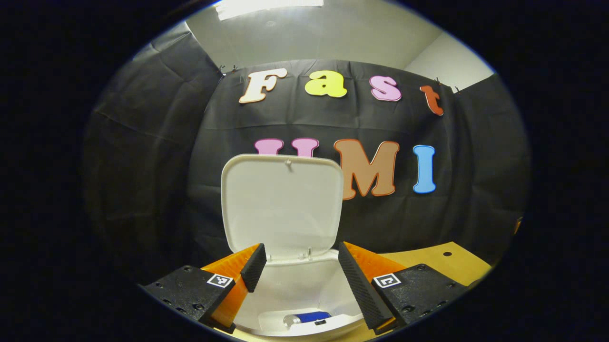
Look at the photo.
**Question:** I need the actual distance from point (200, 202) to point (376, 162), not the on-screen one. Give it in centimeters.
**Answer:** 94.0 cm.

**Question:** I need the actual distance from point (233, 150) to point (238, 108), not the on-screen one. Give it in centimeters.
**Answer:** 27.5 cm.

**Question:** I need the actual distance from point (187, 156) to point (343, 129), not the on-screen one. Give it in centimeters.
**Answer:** 82.7 cm.

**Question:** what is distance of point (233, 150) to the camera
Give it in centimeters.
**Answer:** 71.1 cm.

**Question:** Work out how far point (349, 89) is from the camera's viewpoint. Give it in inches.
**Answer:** 25.7 in.

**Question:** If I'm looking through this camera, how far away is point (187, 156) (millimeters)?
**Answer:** 639 mm.

